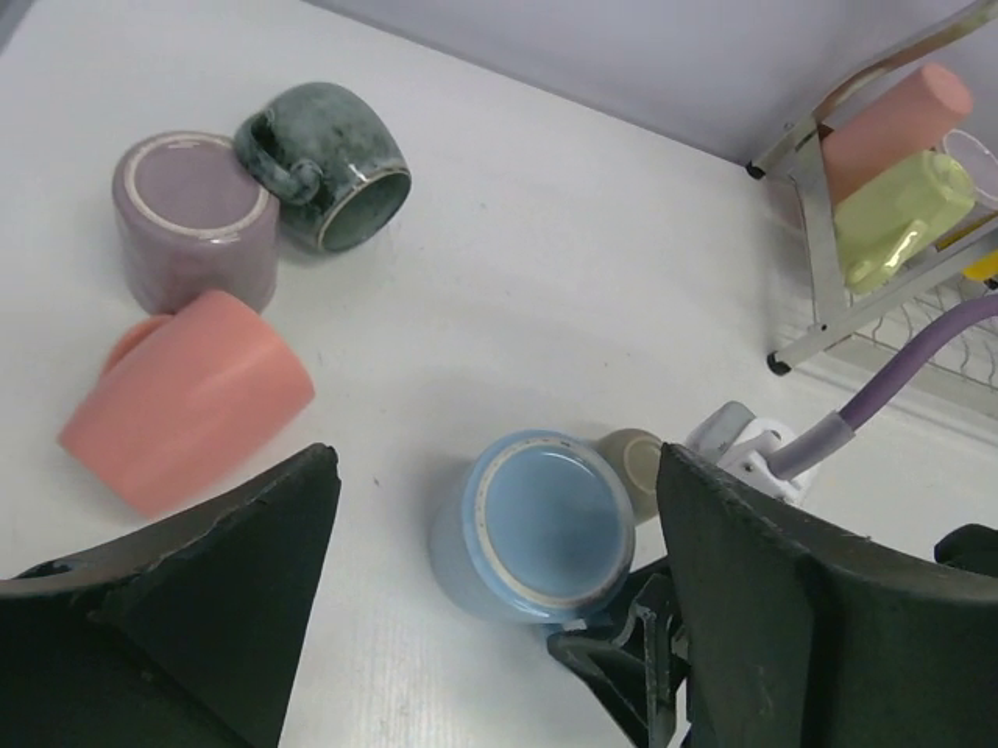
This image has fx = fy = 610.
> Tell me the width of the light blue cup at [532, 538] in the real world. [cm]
11.4 centimetres.
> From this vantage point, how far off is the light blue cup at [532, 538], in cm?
31.4 centimetres.
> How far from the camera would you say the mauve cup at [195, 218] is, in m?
0.317 metres.
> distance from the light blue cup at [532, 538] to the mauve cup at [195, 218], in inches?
9.5 inches.
